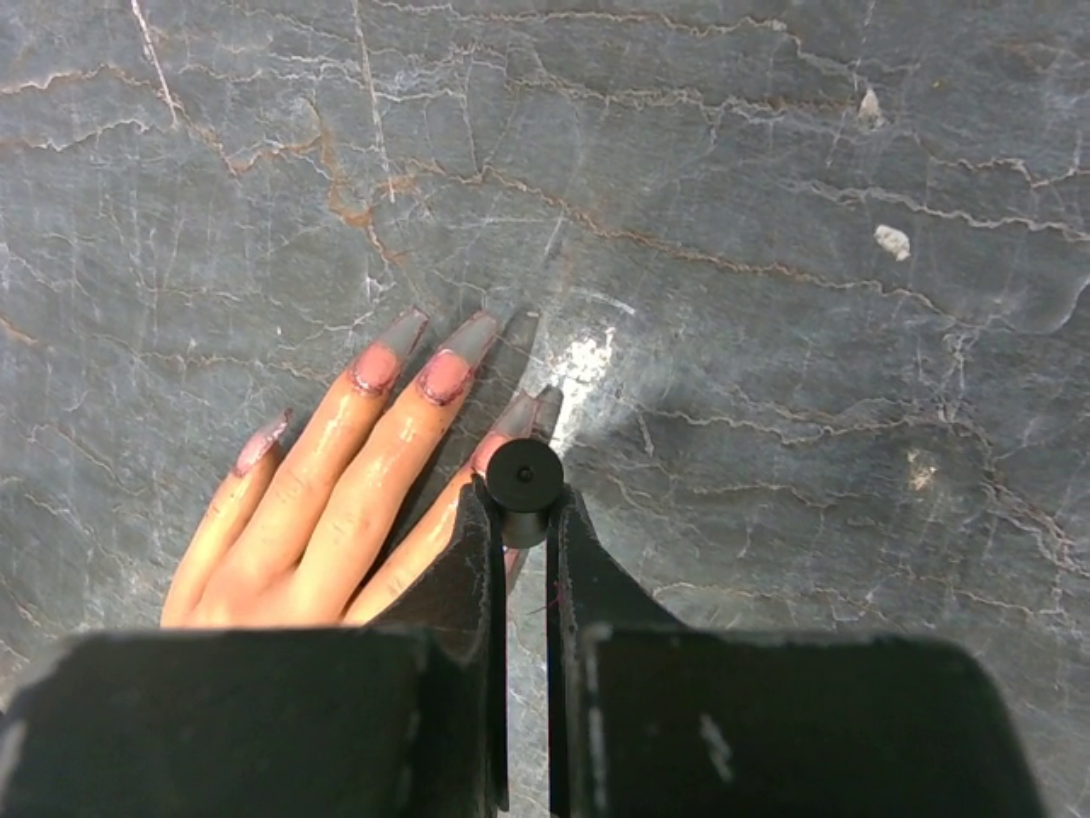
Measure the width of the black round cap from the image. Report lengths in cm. 1.5 cm
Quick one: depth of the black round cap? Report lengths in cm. 12.8 cm
